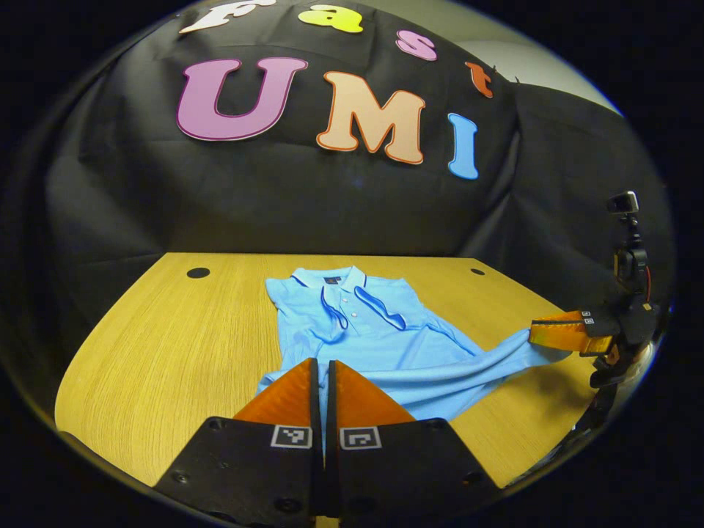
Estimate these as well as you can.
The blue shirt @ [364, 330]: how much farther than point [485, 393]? 11.7 cm, approximately.
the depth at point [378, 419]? Approximately 7.8 cm.
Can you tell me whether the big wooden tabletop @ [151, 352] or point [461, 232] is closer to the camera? The big wooden tabletop @ [151, 352] is closest.
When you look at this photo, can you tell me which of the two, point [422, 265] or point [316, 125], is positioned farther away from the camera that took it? Point [422, 265] is the more distant one.
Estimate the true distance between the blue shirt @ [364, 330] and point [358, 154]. Roughly 48.2 cm in a straight line.
